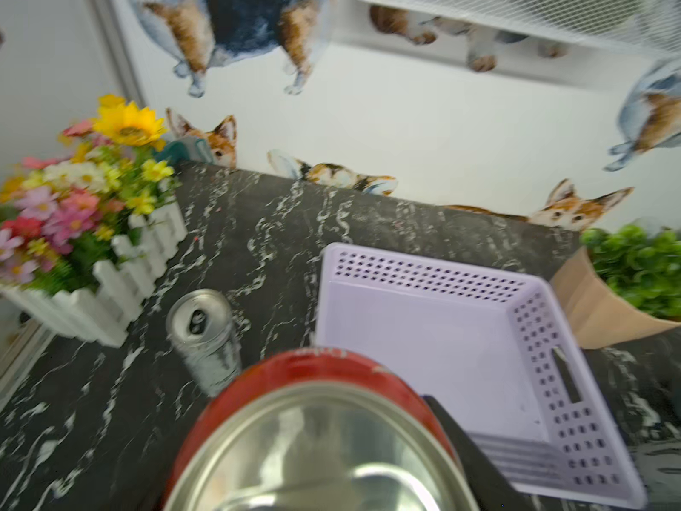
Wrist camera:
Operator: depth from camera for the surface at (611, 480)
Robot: ~34.3cm
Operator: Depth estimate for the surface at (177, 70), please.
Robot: ~50.3cm
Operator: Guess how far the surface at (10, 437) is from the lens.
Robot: ~29.0cm
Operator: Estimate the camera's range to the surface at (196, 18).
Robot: ~44.5cm
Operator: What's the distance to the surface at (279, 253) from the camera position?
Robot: ~50.2cm
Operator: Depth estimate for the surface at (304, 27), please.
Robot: ~45.4cm
